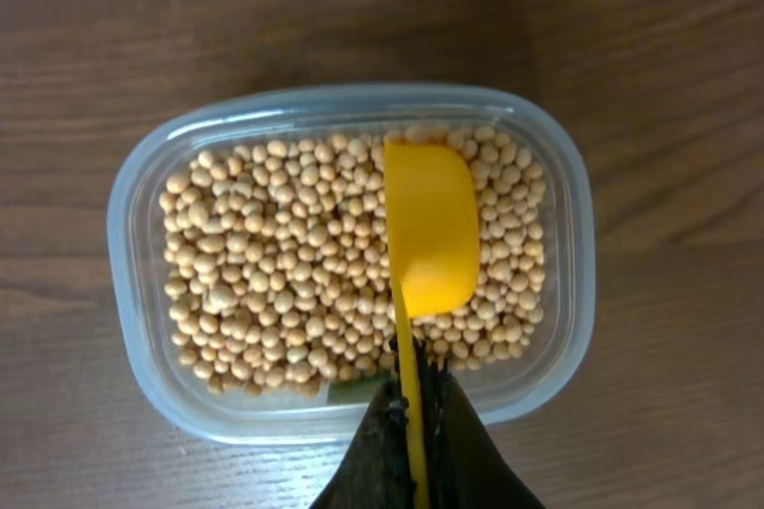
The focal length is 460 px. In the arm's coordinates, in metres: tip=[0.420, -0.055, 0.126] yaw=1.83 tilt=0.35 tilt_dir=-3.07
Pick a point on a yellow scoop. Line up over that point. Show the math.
Yellow scoop: pixel (430, 198)
Where the gripper would land: (392, 326)
Offset right in the image ~ 0.012 m
Offset up in the image ~ 0.048 m
Image right, in the arm's axes = (cos(yaw), sin(yaw)) = (cos(1.83), sin(1.83)) = (-0.256, 0.967)
Image up, in the arm's axes = (-sin(yaw), cos(yaw)) = (-0.967, -0.256)
Move = offset right * image right + offset up * image up = 0.012 * (-0.256, 0.967) + 0.048 * (-0.967, -0.256) = (-0.049, -0.001) m
Target = tip + move = (0.420, -0.055) + (-0.049, -0.001) = (0.371, -0.056) m
Distance to move = sqrt((-0.049)**2 + (-0.001)**2) = 0.049 m
Lined up to begin with (within 0.02 m)? 0.049 >= 0.02, so no
